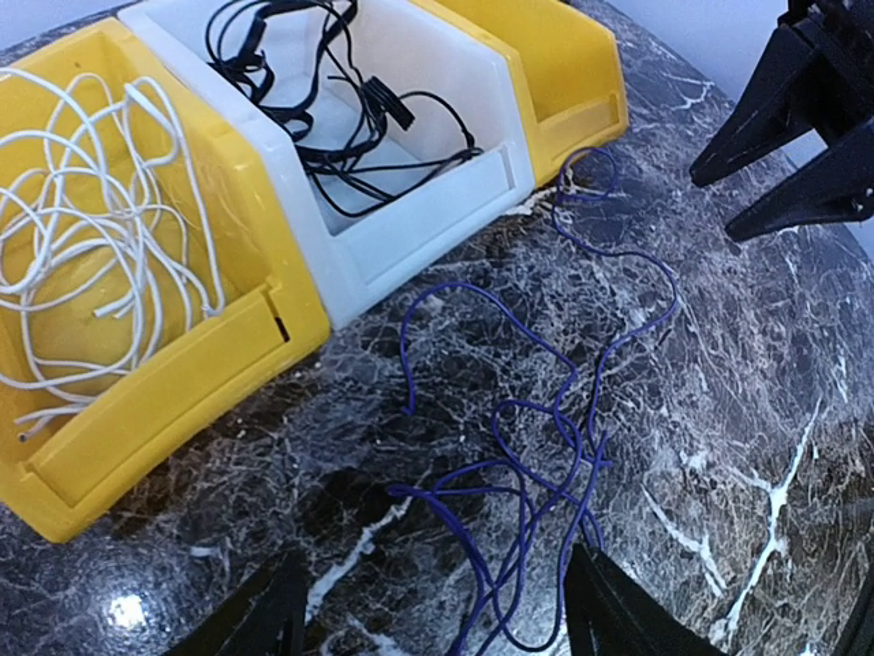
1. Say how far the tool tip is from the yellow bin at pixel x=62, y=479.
10.8 cm
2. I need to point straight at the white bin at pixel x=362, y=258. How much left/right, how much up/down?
2.5 cm to the left, 4.5 cm up
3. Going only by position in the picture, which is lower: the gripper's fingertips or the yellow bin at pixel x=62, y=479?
the gripper's fingertips
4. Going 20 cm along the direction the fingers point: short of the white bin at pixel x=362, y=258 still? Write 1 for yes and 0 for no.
0
